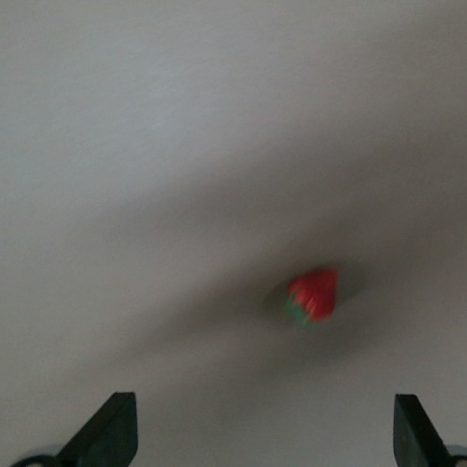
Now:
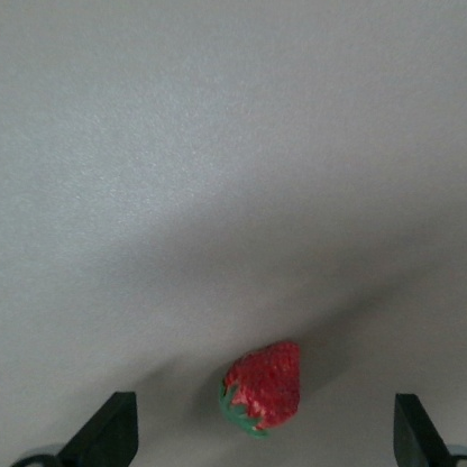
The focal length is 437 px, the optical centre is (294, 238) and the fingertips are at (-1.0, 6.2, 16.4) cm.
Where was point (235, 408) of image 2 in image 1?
[294, 306]
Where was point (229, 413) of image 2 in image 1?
[290, 309]
